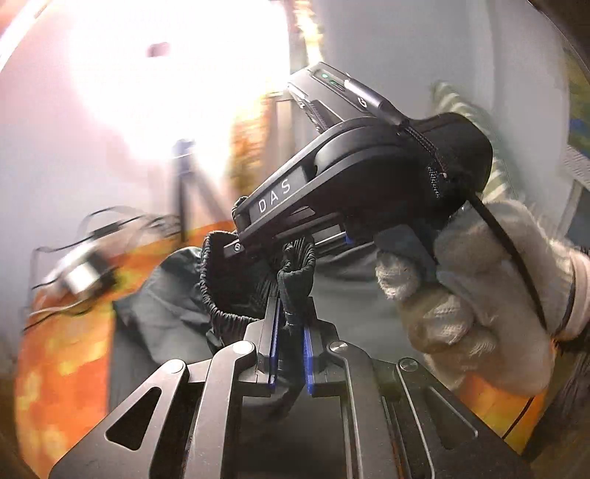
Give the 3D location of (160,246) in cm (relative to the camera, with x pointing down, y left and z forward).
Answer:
(0.7, 25.3, 38.7)

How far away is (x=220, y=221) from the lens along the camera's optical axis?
454mm

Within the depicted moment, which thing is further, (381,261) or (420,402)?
(381,261)

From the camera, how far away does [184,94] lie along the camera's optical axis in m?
0.288

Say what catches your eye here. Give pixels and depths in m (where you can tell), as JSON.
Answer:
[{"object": "pants", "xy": [166, 317]}, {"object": "black waistband", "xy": [295, 280], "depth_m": 0.102}]

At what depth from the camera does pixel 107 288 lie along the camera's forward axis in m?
0.285

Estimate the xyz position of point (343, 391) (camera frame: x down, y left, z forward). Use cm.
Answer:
(5.1, -1.8, 6.4)

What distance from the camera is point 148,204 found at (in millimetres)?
350

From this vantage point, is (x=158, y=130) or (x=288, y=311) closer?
(x=288, y=311)

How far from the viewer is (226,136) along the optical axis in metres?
0.358

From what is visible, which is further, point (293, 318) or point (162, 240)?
point (162, 240)

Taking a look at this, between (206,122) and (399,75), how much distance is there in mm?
526

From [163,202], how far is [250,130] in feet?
0.677

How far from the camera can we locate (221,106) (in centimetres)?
32.1

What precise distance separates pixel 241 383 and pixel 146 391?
33mm

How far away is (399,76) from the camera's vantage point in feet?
1.448

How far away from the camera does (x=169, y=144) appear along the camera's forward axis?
0.321 meters

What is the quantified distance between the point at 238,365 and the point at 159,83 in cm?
41.7
